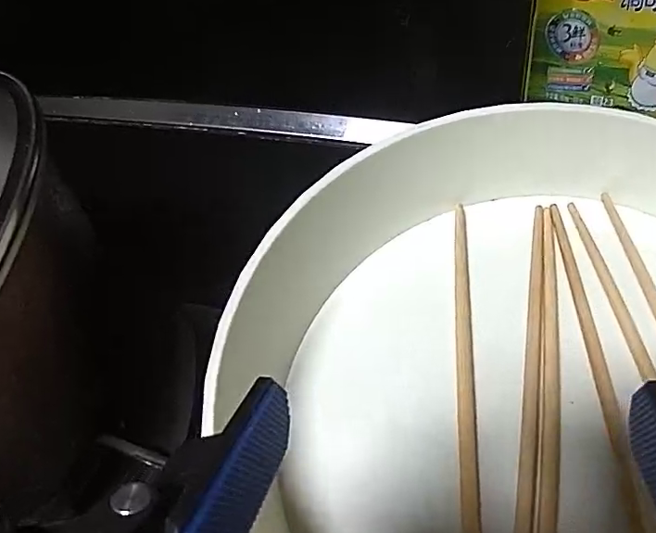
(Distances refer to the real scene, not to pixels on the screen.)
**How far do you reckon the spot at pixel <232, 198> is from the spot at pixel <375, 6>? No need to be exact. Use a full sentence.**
Measured point to point, the spot at pixel <232, 198> and the spot at pixel <375, 6> are 6 inches apart.

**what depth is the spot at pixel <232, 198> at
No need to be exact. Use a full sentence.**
The camera sees the spot at pixel <232, 198> at a depth of 14 inches.

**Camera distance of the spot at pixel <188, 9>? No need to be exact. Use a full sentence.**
The picture puts the spot at pixel <188, 9> at a depth of 14 inches.

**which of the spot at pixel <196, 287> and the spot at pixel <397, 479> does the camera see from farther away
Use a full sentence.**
Between the spot at pixel <196, 287> and the spot at pixel <397, 479>, the greater distance from the camera belongs to the spot at pixel <196, 287>.

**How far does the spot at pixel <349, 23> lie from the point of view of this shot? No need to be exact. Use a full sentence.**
The depth of the spot at pixel <349, 23> is 13 inches.

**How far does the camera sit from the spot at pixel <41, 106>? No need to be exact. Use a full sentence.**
The depth of the spot at pixel <41, 106> is 19 inches.

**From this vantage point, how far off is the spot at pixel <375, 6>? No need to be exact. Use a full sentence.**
The camera's distance to the spot at pixel <375, 6> comes out to 12 inches.

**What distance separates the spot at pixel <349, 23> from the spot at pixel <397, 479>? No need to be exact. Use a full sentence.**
The real-world distance between the spot at pixel <349, 23> and the spot at pixel <397, 479> is approximately 10 inches.

